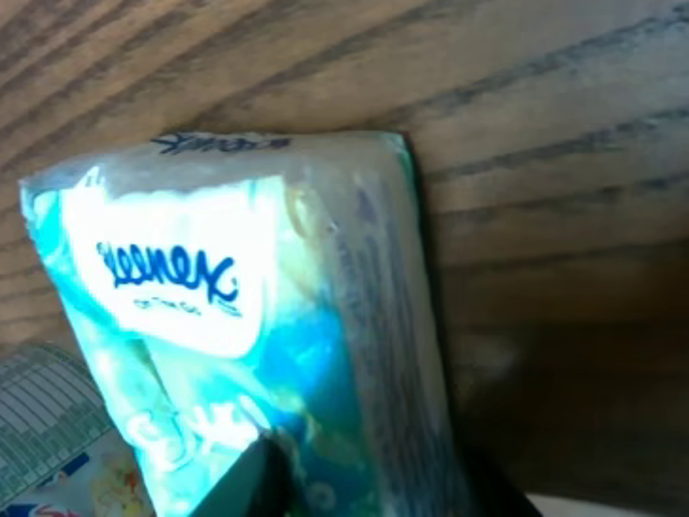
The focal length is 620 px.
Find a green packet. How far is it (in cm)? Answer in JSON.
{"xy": [229, 243], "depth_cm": 6.8}
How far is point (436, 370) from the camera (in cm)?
8.9
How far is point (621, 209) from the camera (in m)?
0.070
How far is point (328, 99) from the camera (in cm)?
8.6
